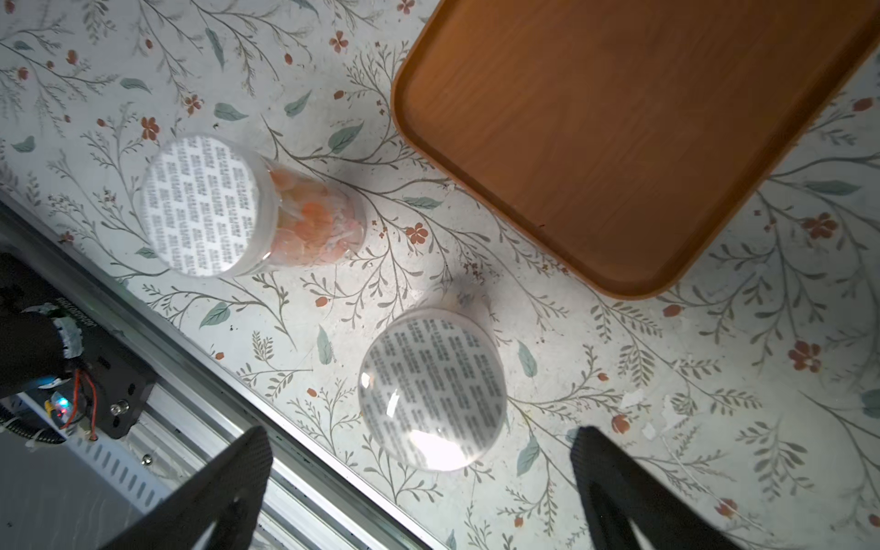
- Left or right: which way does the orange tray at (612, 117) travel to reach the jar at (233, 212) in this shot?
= left
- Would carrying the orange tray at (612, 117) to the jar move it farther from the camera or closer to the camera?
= closer
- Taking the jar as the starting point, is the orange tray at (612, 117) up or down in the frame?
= up
